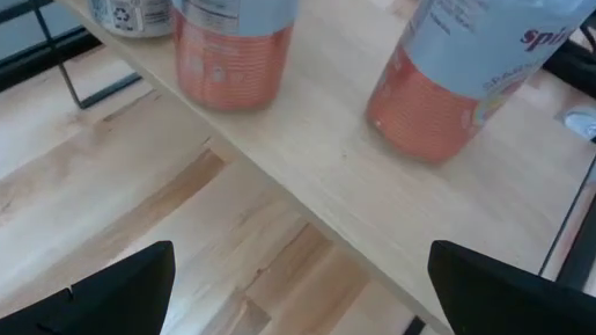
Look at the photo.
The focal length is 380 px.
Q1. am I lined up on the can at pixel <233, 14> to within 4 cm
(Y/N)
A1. N

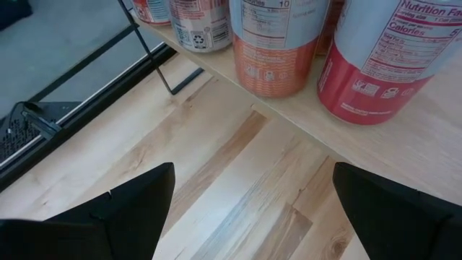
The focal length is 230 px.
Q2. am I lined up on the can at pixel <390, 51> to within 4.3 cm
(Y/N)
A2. N

